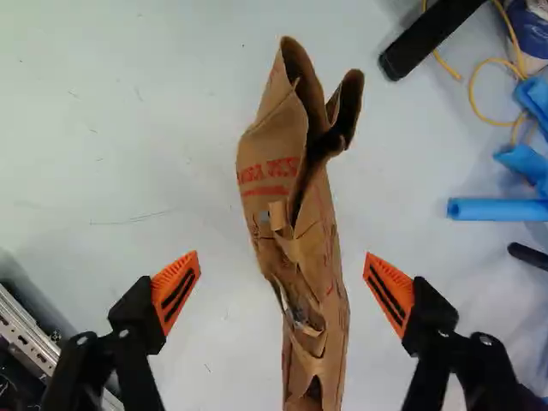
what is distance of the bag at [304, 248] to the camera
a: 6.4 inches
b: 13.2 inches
a
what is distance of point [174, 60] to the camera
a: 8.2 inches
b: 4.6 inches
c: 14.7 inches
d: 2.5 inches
c
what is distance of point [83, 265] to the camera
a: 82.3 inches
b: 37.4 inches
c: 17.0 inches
c
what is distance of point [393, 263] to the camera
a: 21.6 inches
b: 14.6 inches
a
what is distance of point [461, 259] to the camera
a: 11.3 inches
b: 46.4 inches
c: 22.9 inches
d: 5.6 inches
c
